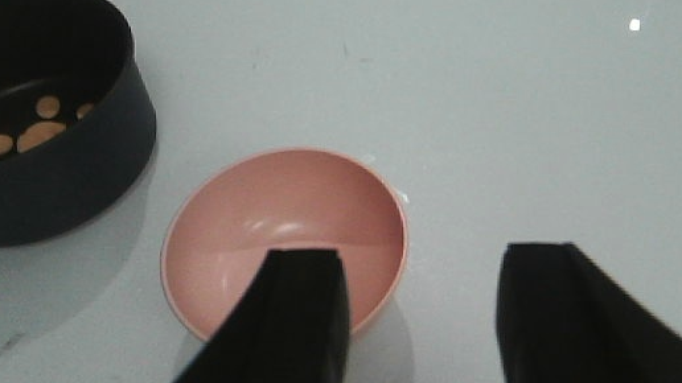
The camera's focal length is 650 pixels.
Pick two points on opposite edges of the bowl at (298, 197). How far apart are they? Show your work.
Physical size ≈ 13.3 cm
Edges: (162, 248), (405, 236)
Size in pixels = sqrt((405 - 162)^2 + (248 - 236)^2) = 243 px
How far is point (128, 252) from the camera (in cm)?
42.1
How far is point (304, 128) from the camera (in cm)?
49.1
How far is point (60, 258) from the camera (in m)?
0.418
